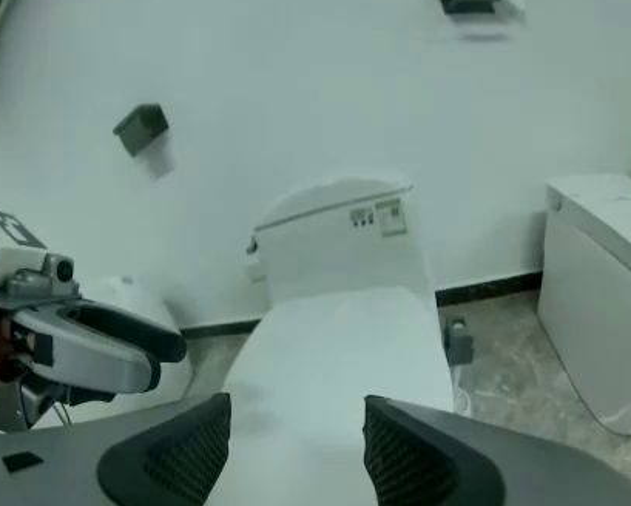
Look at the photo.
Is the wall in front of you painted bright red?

No, it's a pale whitish colour

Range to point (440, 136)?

64.9cm.

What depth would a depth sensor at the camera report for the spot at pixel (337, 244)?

51.1cm.

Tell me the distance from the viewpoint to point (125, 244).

101.9cm.

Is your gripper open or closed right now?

Open

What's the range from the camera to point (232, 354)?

107.1cm.

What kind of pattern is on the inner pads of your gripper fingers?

A crisscross grid texture

